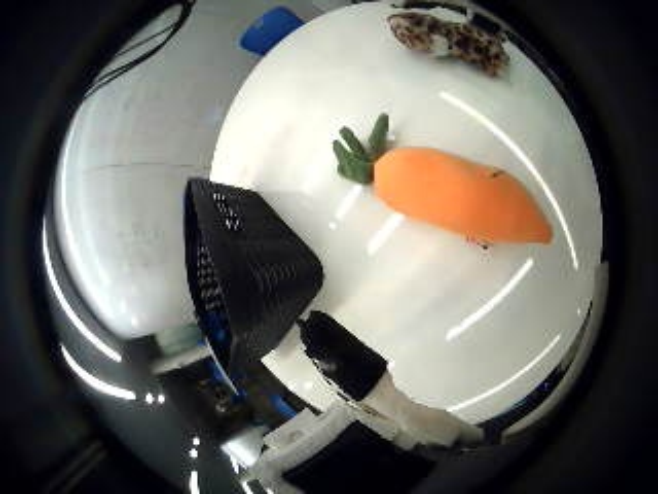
With the spot at pixel (383, 206) set to zero depth, the spot at pixel (280, 171) sits at nine centimetres.
The orange carrot toy at (457, 192) is at a depth of eight centimetres.
Comparing how far the spot at pixel (243, 355) and the spot at pixel (436, 188) are from the camera, the nearer is the spot at pixel (436, 188).
Looking through the camera, the round white table at (412, 309) is about fifteen centimetres away.
The spot at pixel (381, 285) has a depth from the camera of seventeen centimetres.
Comparing the spot at pixel (443, 200) and the spot at pixel (208, 324), the smaller distance from the camera belongs to the spot at pixel (443, 200).
